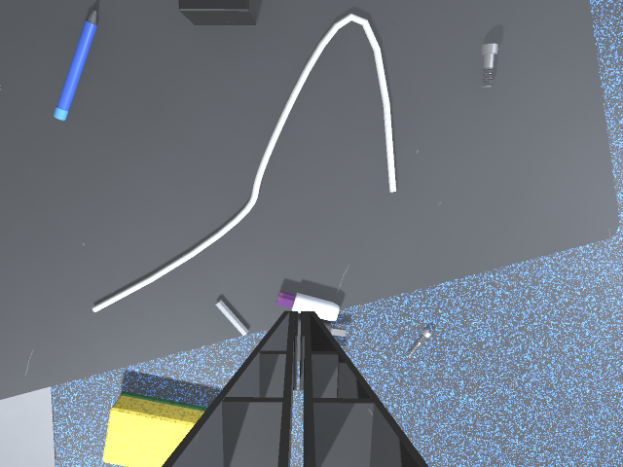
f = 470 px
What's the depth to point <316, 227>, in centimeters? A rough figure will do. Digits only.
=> 42
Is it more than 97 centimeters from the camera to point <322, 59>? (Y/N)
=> N.
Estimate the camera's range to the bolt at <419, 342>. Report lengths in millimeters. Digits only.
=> 440
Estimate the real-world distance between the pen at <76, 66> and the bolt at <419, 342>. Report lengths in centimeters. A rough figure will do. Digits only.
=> 38
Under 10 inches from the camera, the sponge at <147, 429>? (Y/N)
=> N.
